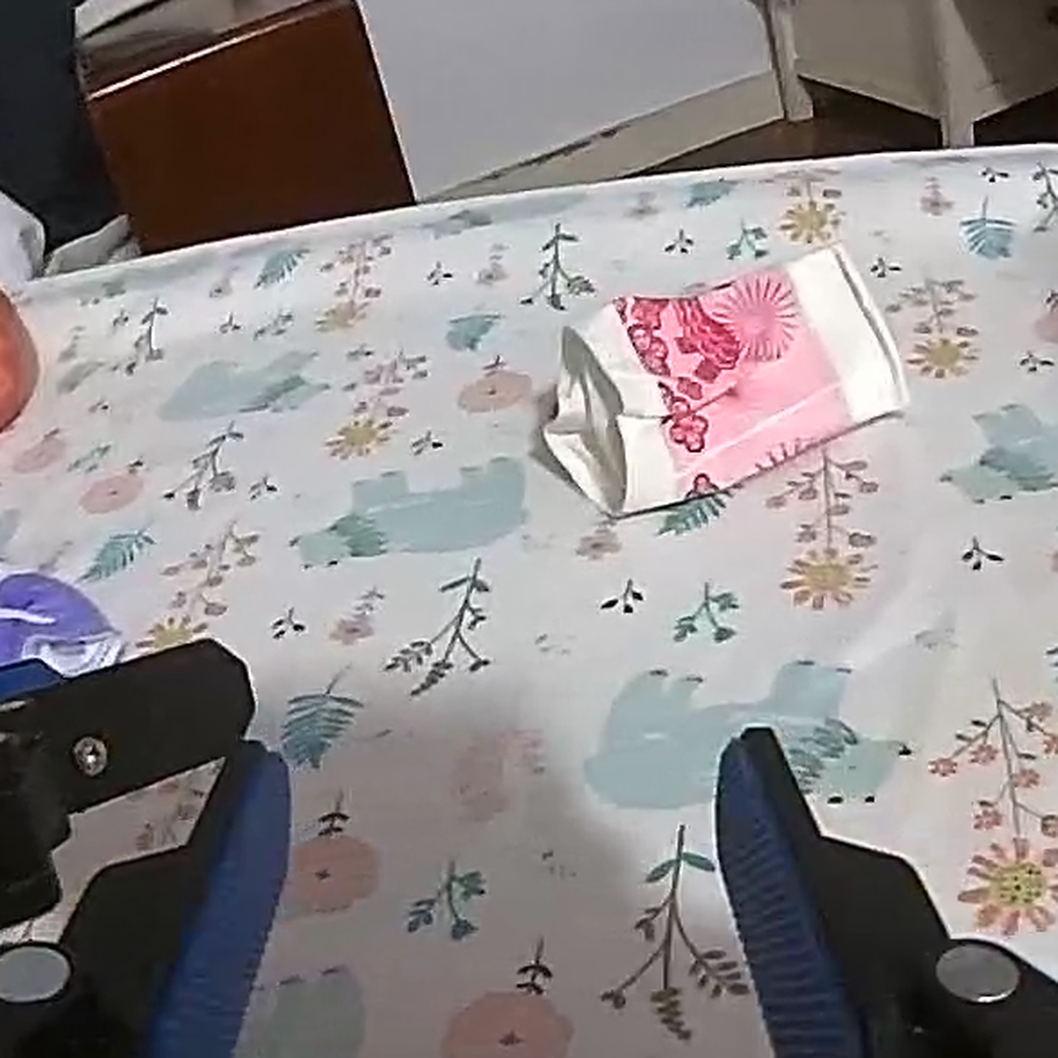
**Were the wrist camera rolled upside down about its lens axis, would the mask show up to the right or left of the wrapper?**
Right.

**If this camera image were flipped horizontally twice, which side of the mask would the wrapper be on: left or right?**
Right.

